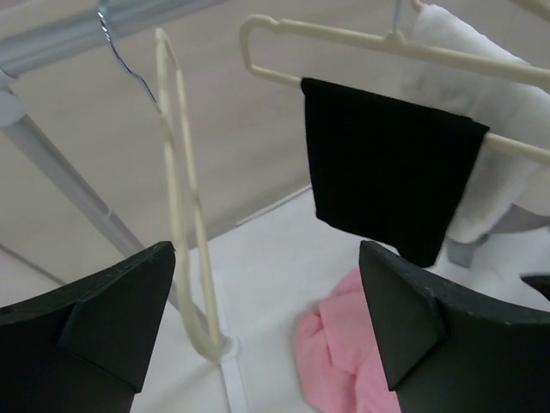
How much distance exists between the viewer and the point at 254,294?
0.71 meters

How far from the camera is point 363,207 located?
39.6 centimetres

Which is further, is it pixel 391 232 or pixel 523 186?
pixel 391 232

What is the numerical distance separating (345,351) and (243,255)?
0.31m

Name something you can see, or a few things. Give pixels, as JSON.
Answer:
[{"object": "hanger", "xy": [179, 181]}]

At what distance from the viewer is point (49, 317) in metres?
0.07

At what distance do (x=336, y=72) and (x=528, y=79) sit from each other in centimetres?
45.2

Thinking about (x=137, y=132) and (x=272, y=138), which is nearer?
(x=137, y=132)

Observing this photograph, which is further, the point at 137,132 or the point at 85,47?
the point at 137,132

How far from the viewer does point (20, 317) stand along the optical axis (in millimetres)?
69

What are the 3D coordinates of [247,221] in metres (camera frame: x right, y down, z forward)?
(-0.075, 0.025, 0.831)

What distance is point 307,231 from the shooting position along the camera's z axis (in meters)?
0.79

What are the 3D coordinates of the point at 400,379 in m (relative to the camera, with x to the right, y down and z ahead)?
(0.037, 0.050, 0.100)

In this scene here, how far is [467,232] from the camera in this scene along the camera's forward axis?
14.27 inches

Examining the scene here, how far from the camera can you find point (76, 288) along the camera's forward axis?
0.09 m

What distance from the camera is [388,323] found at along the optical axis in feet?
0.36

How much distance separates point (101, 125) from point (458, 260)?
2.335 feet

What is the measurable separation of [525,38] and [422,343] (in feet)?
3.17
